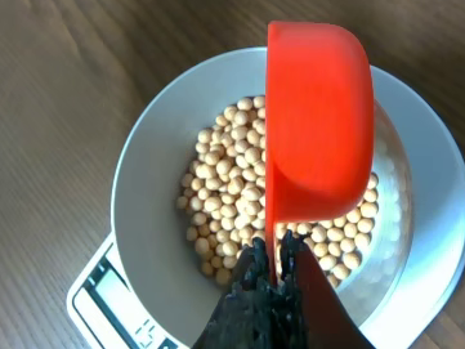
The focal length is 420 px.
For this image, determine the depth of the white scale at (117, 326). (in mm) It's about 235 millimetres away.
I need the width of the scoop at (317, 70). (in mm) It's about 26 millimetres across.
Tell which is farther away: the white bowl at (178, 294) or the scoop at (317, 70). It's the white bowl.
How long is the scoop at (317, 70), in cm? That's around 5.3 centimetres.
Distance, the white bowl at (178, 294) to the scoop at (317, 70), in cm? They're about 12.2 centimetres apart.
